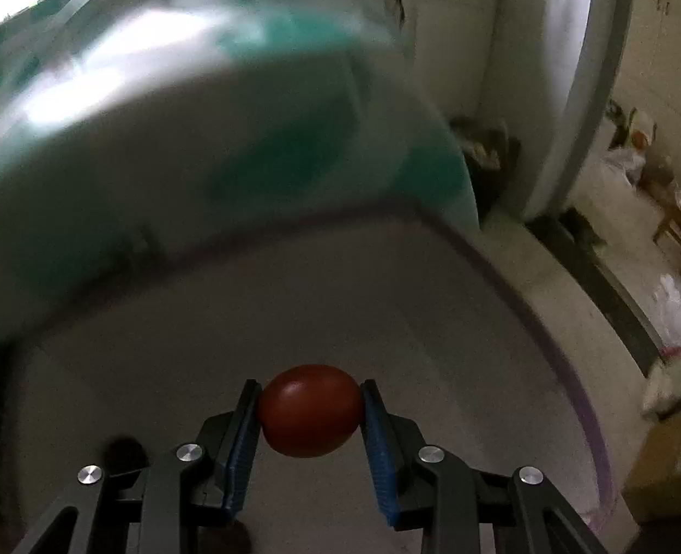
| the point at (210, 225) camera depth | 17.8 centimetres |
| viewer distance to the point at (301, 118) | 12.6 centimetres |
| camera-to-point at (335, 55) distance | 10.9 centimetres |
